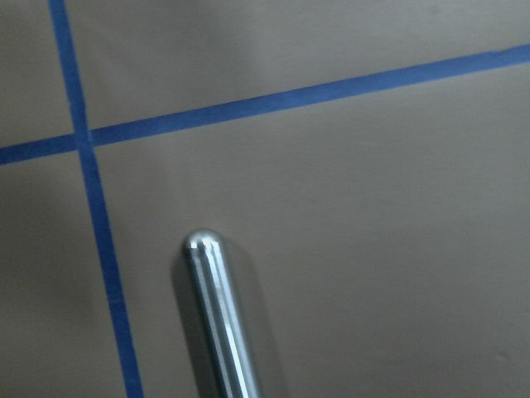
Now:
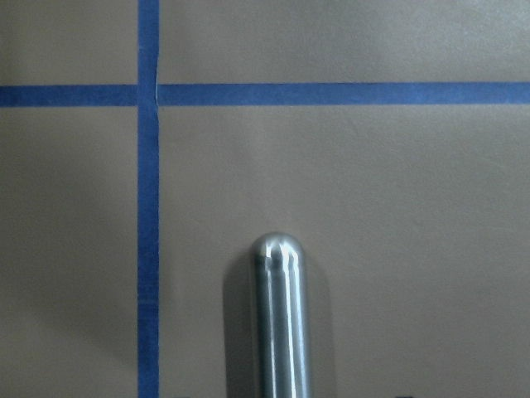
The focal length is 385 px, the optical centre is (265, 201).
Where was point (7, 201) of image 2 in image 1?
[19, 236]
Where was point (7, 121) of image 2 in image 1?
[10, 171]
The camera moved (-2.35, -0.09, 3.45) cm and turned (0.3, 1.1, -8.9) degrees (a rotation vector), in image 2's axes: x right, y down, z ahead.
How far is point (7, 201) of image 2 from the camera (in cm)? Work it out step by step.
In image 1: (19, 236)
Lens distortion: small
With the camera's turn undone = (19, 236) rotated by (-0.3, -1.1, 8.9) degrees = (6, 199)
Disparity in y = 199 - 201 = -2 px, too small to triangulate
Estimated depth ~ 16.7 cm
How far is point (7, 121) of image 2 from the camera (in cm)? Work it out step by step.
In image 1: (10, 171)
Lens distortion: small
With the camera's turn undone = (10, 171) rotated by (-0.3, -1.1, 8.9) degrees = (7, 133)
Disparity in y = 133 - 121 = 12 px
Pixels from centre = 133 - 201 = -68 px
Depth = (focal length * move down - pixels from centre * move ahead) / disparity = (385 * (-0.09) - (-68) * 3.45) / 12 = (-34.65 - (-234.6)) / 12 = 199.95 / 12 = 16.7 cm
